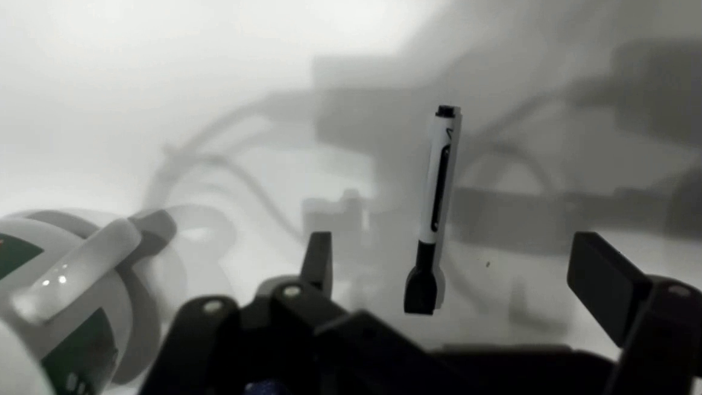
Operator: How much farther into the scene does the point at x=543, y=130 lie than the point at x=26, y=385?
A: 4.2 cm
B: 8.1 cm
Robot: A
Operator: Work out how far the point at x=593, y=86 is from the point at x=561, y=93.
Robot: 1.6 cm
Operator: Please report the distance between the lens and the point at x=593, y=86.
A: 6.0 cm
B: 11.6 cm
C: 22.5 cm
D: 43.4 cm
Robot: C
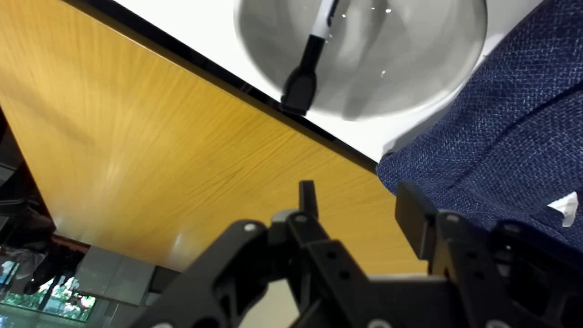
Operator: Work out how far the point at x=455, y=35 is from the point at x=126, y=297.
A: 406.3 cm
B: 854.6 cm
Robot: A
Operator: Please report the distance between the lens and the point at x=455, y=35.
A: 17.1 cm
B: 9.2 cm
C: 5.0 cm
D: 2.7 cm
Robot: A
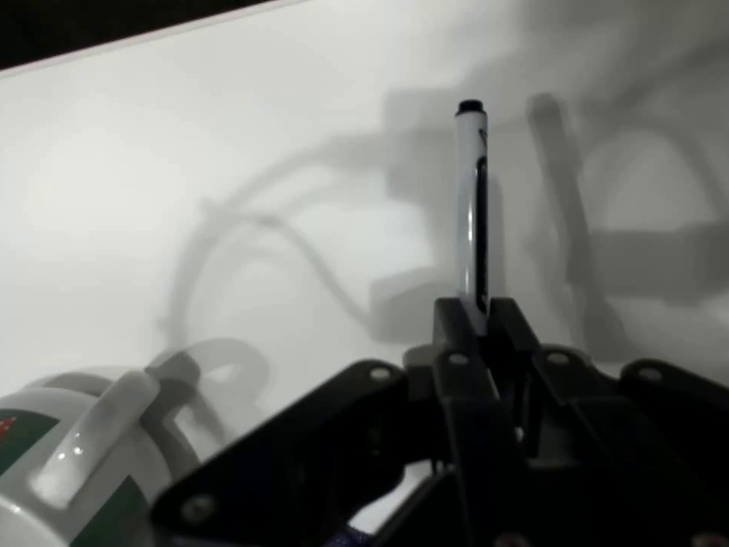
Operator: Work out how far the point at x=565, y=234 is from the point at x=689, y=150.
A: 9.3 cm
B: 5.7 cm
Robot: B
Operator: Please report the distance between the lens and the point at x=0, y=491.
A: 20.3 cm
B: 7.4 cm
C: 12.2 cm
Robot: A
